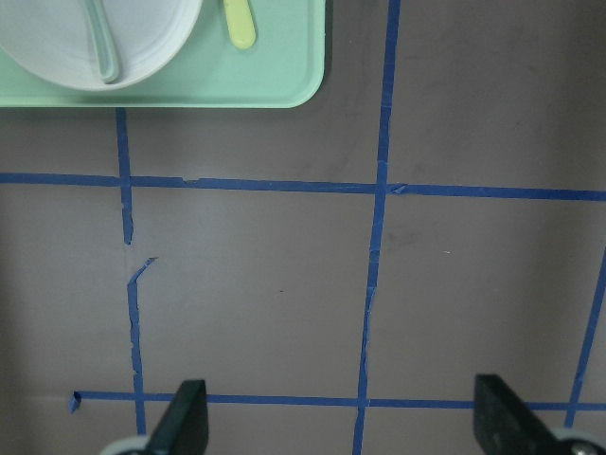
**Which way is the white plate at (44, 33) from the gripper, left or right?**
Left.

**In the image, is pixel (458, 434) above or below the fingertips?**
Below.

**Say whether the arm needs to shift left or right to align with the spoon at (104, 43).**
Left.

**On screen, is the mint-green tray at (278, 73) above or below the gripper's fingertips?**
Above.

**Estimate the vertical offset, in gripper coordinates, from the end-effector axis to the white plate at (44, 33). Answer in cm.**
Up by 20.4 cm.

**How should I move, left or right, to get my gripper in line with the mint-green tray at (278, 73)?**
Left.

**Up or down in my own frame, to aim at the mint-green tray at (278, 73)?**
Up.

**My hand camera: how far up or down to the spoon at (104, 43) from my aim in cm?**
Up by 19.6 cm.

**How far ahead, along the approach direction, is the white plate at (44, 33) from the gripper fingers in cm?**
Approx. 24.1 cm.

